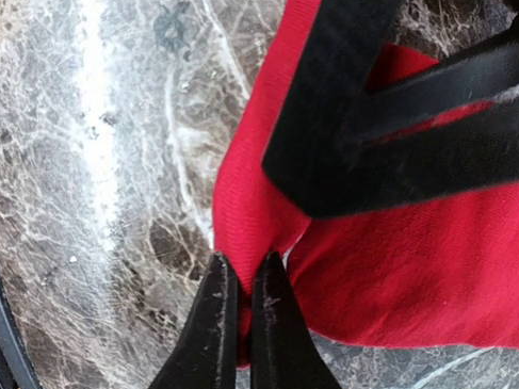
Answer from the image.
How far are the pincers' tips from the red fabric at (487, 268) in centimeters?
8.3 centimetres.
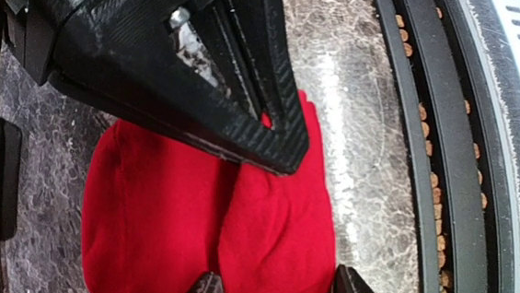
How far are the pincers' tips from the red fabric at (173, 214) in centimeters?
4.7 centimetres.
